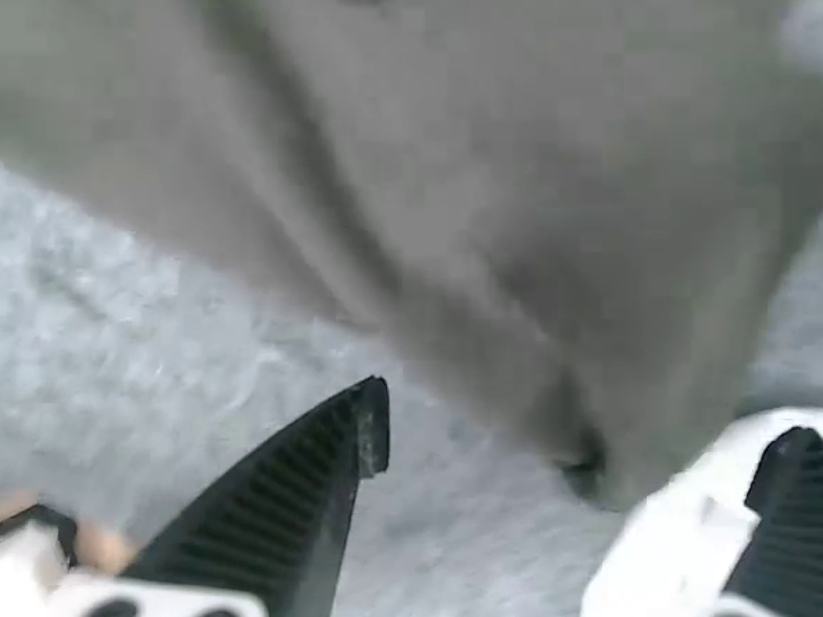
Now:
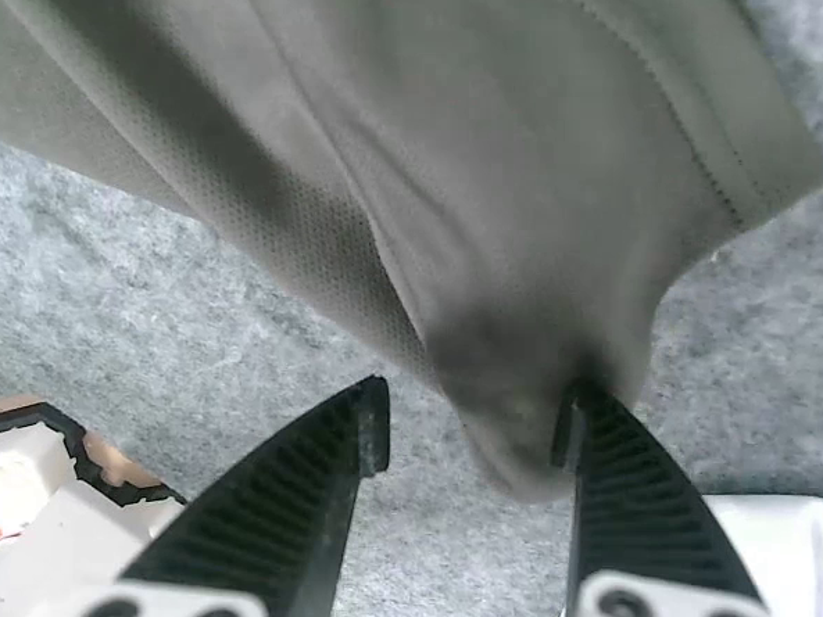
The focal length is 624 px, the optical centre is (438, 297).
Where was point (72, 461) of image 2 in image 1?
[67, 558]
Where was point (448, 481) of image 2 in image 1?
[462, 483]
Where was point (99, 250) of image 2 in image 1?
[102, 307]
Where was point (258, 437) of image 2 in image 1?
hidden
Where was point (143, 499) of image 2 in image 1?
hidden
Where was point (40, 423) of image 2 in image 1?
[32, 520]
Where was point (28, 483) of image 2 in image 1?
[25, 585]
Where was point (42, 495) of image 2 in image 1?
[40, 598]
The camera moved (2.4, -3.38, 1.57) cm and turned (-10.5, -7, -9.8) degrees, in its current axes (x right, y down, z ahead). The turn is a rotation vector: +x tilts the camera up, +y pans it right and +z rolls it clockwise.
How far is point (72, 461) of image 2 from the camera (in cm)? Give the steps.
Same point in image 1: (67, 558)
Lens distortion: small
With the camera's turn undone = (67, 558) rotated by (10.5, 7, 9.8) degrees = (153, 368)
Parallax in y = 368 - 461 = -93 px
Pixels from centre = 368 - 297 = 71 px
Depth = (focal length × move down - pixels from centre × move ahead) / parallax = (624 × (-3.38) - 71 × 1.57) / (-93) = (-2109.12 - 111.47) / (-93) = -2220.59 / (-93) = 23.9 cm
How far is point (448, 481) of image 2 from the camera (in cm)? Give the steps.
Same point in image 1: (462, 483)
Lens distortion: small
With the camera's turn undone = (462, 483) rotated by (10.5, 7, 9.8) degrees = (515, 373)
Parallax in y = 373 - 481 = -108 px
Pixels from centre = 373 - 297 = 76 px
Depth = (focal length × move down - pixels from centre × move ahead) / parallax = (624 × (-3.38) - 76 × 1.57) / (-108) = (-2109.12 - 119.32) / (-108) = -2228.44 / (-108) = 20.6 cm
